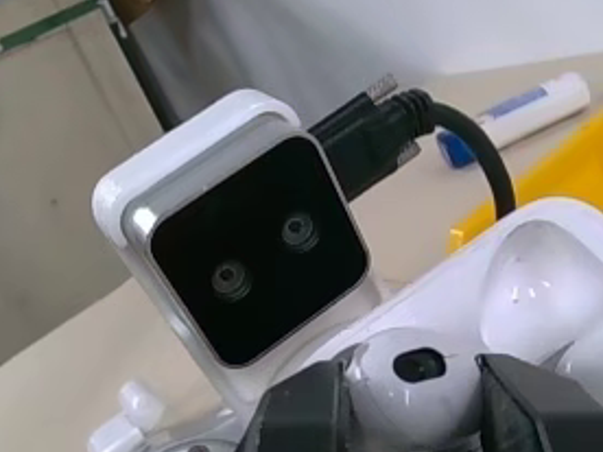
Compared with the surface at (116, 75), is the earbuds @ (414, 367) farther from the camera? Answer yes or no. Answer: no
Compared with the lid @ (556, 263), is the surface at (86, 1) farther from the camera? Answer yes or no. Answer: yes
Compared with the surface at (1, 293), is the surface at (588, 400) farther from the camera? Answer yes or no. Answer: no
